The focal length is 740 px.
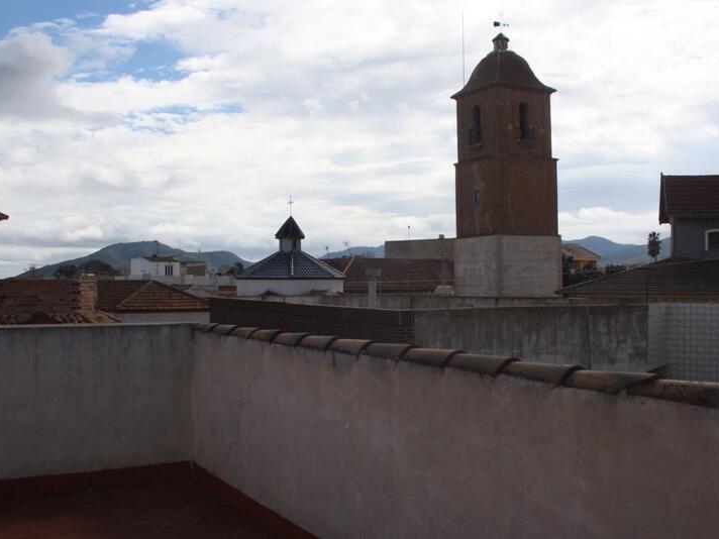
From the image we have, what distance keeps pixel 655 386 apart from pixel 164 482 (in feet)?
20.9

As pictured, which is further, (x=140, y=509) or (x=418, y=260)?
(x=418, y=260)

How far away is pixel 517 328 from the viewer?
12.4 meters

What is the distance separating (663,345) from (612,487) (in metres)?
12.0

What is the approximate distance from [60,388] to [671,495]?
6.72 metres

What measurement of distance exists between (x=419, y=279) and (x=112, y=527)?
45.5 metres

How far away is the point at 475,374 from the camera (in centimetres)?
441

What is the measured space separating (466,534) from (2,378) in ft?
18.6

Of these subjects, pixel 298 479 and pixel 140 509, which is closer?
pixel 298 479

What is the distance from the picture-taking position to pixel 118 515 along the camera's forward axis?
729cm

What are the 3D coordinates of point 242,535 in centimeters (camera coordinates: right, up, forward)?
(-105, -240, 668)

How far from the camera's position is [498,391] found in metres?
4.21

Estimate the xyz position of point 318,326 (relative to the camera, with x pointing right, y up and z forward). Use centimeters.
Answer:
(-77, -107, 1389)

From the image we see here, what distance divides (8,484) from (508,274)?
31288 millimetres

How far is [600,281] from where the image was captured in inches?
1065

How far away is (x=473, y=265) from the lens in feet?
126

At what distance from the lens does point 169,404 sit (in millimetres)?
8536

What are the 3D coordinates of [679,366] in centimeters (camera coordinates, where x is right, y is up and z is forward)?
(612, -187, 1431)

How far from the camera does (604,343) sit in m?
13.4

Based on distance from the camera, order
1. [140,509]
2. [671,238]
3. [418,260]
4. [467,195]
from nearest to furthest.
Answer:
[140,509]
[671,238]
[467,195]
[418,260]

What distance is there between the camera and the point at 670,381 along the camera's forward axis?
3.36 meters

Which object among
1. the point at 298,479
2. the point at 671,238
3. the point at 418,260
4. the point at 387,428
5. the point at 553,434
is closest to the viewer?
the point at 553,434

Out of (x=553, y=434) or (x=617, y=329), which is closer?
(x=553, y=434)
